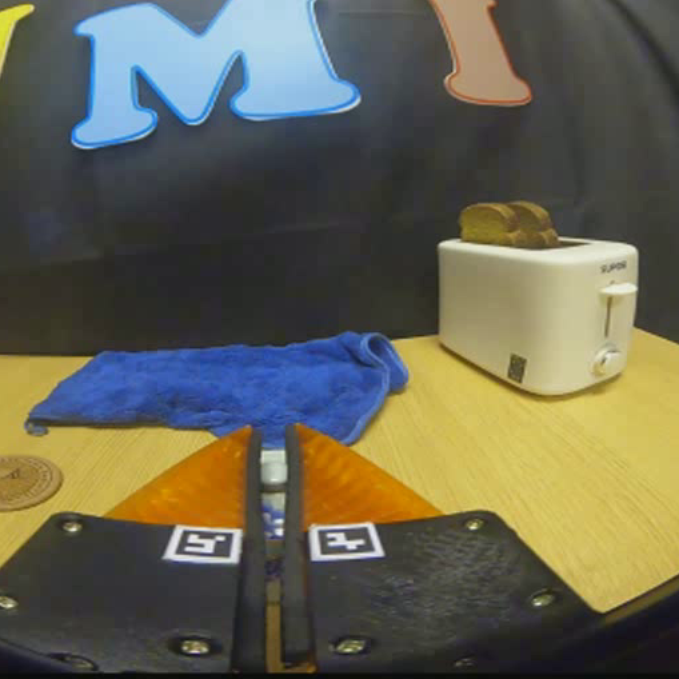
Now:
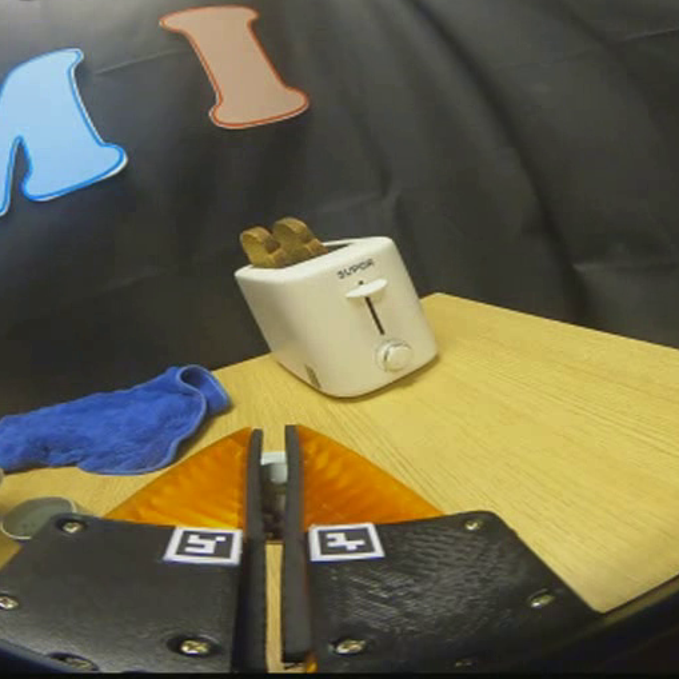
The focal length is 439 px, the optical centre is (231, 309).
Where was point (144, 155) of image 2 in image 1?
[373, 102]
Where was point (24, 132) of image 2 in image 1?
[246, 49]
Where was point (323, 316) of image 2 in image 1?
[570, 307]
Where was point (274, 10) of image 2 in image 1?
[505, 2]
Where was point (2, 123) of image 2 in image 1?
[221, 34]
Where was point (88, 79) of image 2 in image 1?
[327, 15]
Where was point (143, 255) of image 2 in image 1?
[341, 203]
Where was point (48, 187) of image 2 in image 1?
[262, 107]
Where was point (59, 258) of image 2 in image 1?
[248, 185]
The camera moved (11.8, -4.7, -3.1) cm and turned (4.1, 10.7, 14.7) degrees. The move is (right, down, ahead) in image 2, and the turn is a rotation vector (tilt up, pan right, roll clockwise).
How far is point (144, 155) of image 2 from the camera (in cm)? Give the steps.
In image 1: (373, 102)
Lens distortion: too large to triangulate
Estimated depth ≈ 53.2 cm
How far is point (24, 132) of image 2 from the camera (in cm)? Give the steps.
In image 1: (246, 49)
Lens distortion: too large to triangulate
Estimated depth ≈ 51.6 cm
